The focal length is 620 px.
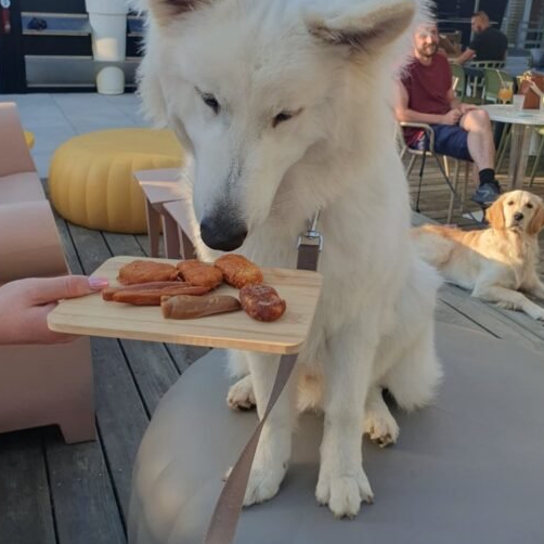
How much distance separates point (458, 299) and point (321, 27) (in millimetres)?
2955

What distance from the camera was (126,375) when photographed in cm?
268

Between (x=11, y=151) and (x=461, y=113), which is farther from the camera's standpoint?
(x=461, y=113)

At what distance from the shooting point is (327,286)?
1326 millimetres

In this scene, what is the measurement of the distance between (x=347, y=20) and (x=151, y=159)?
127 inches

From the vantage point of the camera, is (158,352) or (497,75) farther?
(497,75)

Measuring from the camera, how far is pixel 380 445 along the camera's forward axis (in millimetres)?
1568

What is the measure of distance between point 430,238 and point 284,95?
10.7 ft

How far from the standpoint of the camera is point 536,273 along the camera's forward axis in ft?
13.3

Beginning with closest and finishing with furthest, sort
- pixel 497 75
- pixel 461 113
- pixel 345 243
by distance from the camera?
pixel 345 243
pixel 461 113
pixel 497 75

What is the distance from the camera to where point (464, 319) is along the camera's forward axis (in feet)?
11.4

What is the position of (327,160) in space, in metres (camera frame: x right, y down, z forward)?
(0.11, -0.22, 1.23)

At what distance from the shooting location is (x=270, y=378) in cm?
150

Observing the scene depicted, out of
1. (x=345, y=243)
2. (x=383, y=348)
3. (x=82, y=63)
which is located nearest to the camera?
(x=345, y=243)

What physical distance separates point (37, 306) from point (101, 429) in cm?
112

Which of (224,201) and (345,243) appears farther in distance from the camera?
(345,243)

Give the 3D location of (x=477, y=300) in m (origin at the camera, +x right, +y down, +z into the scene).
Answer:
(1.23, 0.17, 3.76)

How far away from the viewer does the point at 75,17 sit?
9.52 metres

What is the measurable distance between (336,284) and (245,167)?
14.7 inches

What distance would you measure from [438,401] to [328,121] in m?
0.95

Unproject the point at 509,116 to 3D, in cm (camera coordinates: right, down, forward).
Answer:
(189, -124, 496)

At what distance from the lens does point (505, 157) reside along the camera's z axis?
7117 mm

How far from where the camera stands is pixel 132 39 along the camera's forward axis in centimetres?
991
